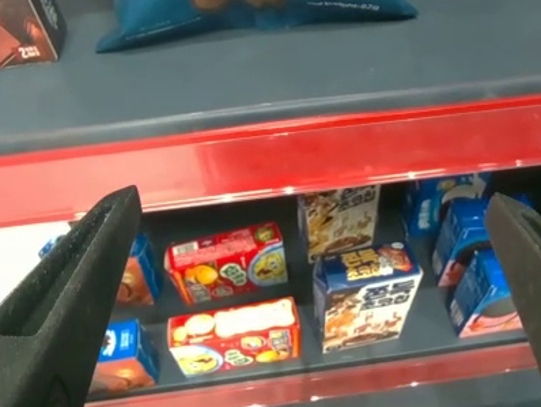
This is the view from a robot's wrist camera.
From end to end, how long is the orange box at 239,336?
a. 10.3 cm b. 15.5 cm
b

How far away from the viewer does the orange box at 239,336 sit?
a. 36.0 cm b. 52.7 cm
b

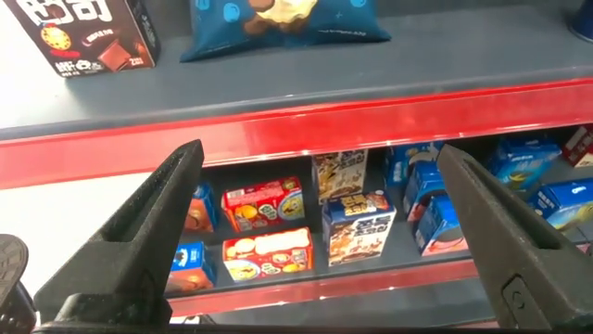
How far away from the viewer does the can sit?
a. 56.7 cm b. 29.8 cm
b

